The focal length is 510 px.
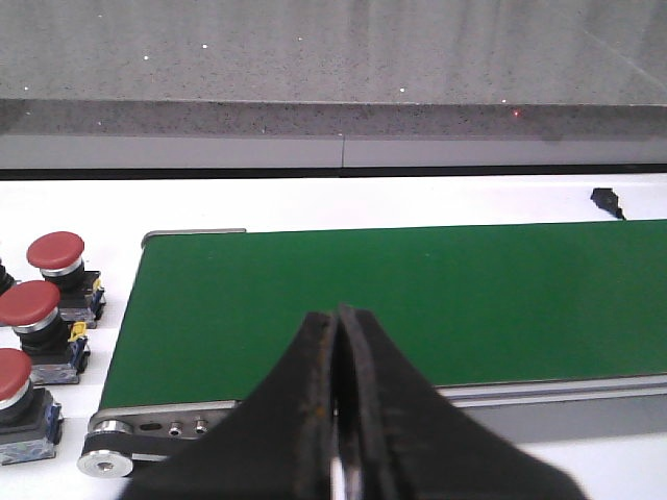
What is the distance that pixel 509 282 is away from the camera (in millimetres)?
376

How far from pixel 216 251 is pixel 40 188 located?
0.285 m

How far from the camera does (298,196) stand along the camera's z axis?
56.5 centimetres

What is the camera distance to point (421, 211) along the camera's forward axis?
552 mm

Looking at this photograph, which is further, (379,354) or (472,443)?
(379,354)

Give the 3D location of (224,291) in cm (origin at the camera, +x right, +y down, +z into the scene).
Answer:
(-7.7, 4.5, 35.6)

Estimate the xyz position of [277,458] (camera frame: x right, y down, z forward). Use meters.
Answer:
(-0.007, 0.027, 0.060)

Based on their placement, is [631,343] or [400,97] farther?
[400,97]

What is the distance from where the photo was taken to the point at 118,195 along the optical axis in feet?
1.799

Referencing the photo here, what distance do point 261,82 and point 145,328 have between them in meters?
0.324

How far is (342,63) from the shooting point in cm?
61.8

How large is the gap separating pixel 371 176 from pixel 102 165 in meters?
0.302

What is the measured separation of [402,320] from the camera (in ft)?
1.127

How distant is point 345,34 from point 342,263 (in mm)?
423

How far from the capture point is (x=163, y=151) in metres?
0.561

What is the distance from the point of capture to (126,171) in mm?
575

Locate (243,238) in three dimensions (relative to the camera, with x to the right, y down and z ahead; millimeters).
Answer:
(-71, 9, 400)

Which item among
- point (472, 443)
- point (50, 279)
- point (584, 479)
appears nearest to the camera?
point (472, 443)

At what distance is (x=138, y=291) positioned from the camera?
35.4 centimetres

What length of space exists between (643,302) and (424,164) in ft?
0.974

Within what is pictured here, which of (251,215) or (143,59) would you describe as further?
(143,59)

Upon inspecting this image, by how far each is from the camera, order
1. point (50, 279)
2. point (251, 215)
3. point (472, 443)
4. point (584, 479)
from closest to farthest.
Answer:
point (472, 443), point (584, 479), point (50, 279), point (251, 215)

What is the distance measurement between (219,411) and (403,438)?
24.4cm
